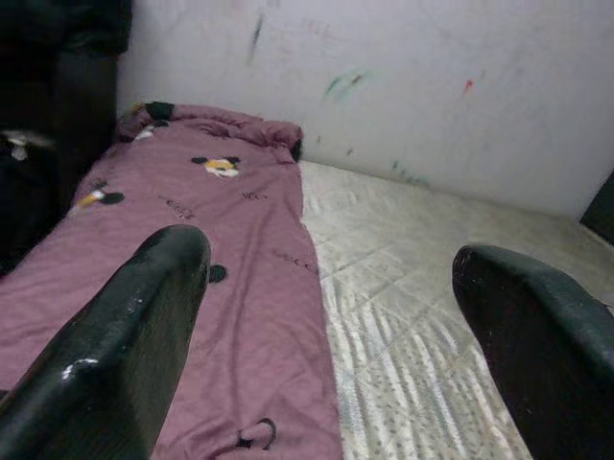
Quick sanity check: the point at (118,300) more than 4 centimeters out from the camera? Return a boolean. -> true
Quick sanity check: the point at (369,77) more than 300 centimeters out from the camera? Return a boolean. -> false
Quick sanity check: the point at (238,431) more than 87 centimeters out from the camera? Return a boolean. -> false
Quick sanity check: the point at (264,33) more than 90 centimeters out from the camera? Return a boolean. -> true
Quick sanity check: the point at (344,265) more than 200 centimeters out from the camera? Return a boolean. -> false
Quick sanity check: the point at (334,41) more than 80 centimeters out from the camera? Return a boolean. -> true
